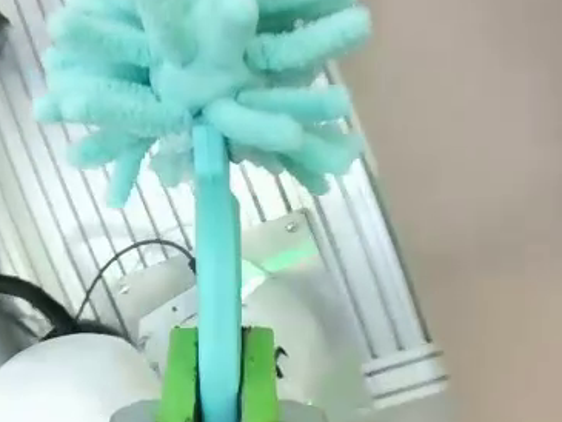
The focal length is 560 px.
(1) the depth at pixel [227, 419]? Give it in inches.
Solution: Approximately 4.6 inches.
(2) How far back from pixel [76, 65] is pixel [550, 174] along the optical axis? Give it in inches.
Solution: Approximately 10.8 inches.
(3) Depth comparison between pixel [458, 208] and pixel [384, 247]: which is farther?
Solution: Pixel [384, 247].
(4) Find the depth of pixel [116, 79]. Give it in inches.
Solution: Approximately 4.4 inches.
(5) Pixel [10, 36] — depth? Give it in inches.
Solution: Approximately 23.7 inches.
(6) Tell me the distance between pixel [10, 36] and pixel [76, 65]. Give it in inches.
Solution: Approximately 23.5 inches.
